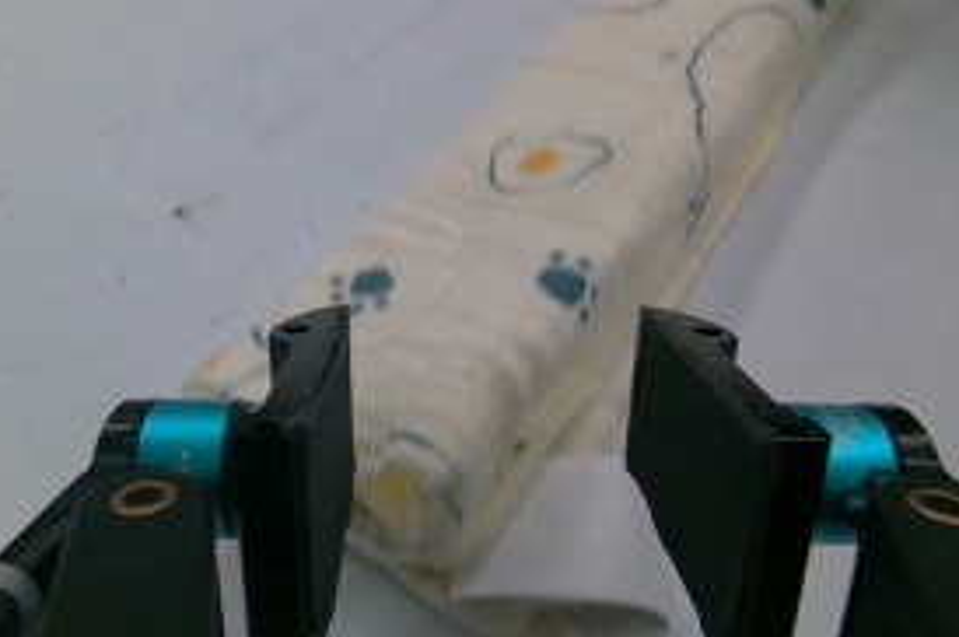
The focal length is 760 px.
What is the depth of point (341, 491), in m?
0.089
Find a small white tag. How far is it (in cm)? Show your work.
Pixel: (575, 551)
Edge pixels: (560, 600), (574, 460)
Size in pixels = sqrt((574 - 560)^2 + (600 - 460)^2) = 141 px
Physical size ≈ 2.8 cm
Distance = focal length * physical size / size in pixels = 760 * 2.8 / 141 = 15.1 cm
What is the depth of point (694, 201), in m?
0.197
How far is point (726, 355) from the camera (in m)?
0.088
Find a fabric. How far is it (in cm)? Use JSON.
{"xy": [551, 225], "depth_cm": 17.7}
